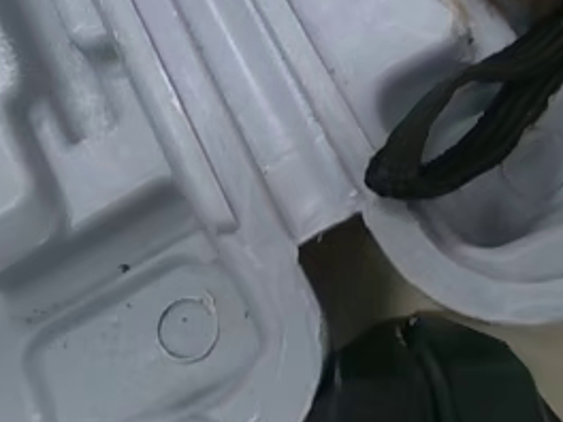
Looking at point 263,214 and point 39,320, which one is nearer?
point 263,214

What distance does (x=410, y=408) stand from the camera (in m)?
0.075

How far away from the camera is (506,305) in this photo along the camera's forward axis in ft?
0.266

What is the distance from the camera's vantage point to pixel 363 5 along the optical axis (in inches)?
3.82

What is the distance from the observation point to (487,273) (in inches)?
3.26

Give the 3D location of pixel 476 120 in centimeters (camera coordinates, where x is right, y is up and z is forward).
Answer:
(2.1, 1.0, 9.2)

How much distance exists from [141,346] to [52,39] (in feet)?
0.131

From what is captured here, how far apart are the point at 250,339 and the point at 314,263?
1.4 cm

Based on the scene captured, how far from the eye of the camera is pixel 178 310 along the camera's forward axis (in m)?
0.105

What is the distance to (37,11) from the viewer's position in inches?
4.36

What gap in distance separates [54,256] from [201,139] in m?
0.025

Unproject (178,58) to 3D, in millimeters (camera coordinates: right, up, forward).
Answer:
(-11, 17, 96)

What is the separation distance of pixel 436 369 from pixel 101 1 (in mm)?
59

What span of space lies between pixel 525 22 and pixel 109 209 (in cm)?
5.2

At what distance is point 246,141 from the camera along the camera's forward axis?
0.299 feet

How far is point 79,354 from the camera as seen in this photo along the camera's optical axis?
0.352 ft

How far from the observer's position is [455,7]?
9.4 cm

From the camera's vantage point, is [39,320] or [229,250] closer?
[229,250]

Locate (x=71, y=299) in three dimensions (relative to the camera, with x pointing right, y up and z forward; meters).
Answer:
(-0.027, -0.012, 0.108)
